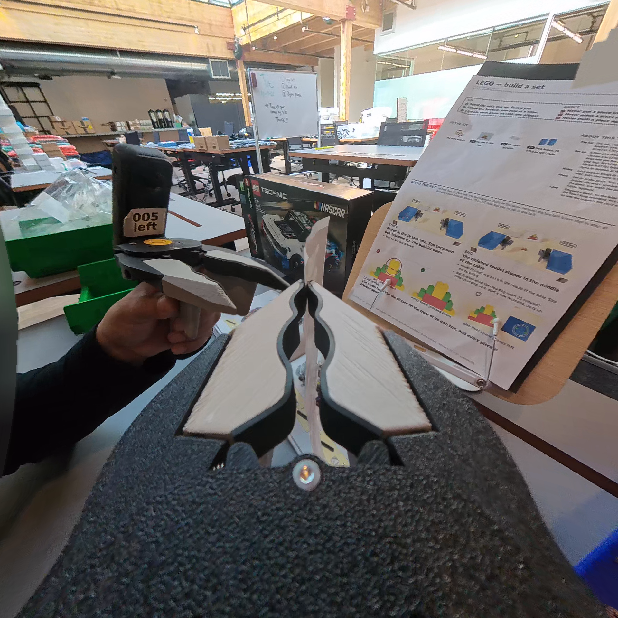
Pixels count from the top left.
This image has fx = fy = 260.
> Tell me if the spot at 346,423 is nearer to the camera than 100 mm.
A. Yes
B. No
A
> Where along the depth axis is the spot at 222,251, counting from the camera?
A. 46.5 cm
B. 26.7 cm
B
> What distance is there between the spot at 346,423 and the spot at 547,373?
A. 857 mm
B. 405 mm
B
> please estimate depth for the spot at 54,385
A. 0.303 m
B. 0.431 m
A
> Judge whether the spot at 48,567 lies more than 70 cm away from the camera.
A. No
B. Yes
A
